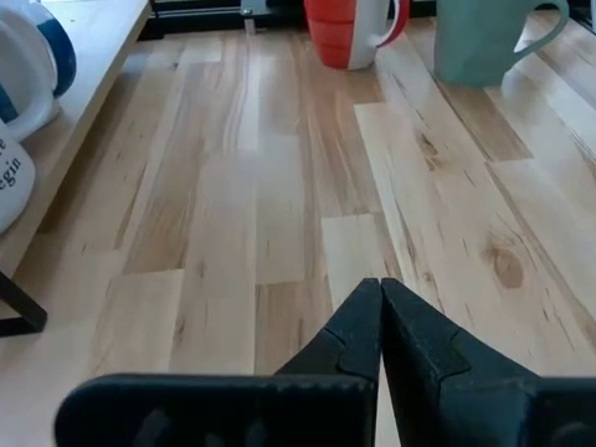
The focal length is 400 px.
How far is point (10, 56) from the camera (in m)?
0.223
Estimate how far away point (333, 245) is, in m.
0.260
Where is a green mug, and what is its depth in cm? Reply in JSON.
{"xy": [481, 24], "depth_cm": 35.2}
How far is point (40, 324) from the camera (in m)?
0.218
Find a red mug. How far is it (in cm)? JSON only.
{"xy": [345, 20], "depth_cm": 37.7}
